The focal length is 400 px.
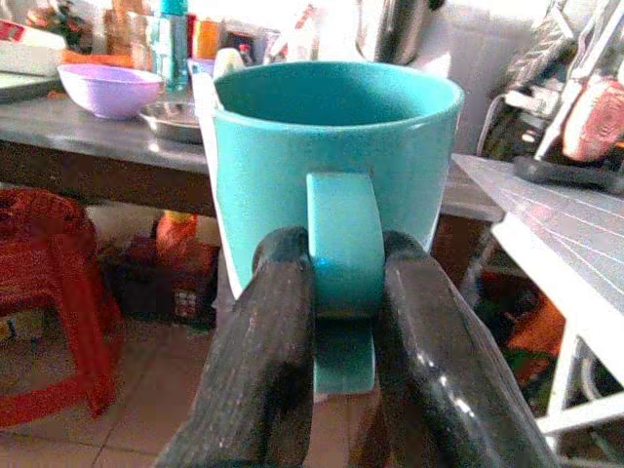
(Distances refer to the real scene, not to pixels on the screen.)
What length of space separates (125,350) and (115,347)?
0.420 feet

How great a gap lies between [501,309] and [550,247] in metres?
0.58

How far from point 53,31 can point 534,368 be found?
1.36 m

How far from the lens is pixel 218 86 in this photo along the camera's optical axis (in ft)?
0.44

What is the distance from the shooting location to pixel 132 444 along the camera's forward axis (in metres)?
0.86

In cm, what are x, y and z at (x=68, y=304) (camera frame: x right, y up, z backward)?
(-48.1, -14.8, -77.2)

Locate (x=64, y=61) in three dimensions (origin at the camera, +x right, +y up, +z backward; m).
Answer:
(-0.473, 0.320, -0.749)

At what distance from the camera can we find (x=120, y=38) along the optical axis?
0.95 m

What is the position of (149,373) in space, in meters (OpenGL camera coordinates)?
(-0.417, -0.370, -1.004)

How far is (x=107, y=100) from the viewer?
21.98 inches

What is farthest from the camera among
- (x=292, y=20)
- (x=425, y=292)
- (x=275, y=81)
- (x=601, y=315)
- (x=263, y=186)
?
(x=292, y=20)

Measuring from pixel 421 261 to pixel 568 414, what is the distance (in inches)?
28.57

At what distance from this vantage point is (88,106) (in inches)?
22.16

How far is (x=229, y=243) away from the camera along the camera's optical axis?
12.4cm

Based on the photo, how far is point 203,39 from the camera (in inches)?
37.28

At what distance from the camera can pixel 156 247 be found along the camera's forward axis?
3.635ft

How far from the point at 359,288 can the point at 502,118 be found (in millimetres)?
924

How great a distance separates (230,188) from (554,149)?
82.3cm

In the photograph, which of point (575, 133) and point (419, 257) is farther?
point (575, 133)

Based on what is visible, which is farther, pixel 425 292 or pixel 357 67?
pixel 357 67

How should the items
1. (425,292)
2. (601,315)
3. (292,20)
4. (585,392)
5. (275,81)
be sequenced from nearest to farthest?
(425,292) → (275,81) → (601,315) → (585,392) → (292,20)

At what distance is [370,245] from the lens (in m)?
0.08

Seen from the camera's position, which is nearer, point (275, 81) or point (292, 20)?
point (275, 81)
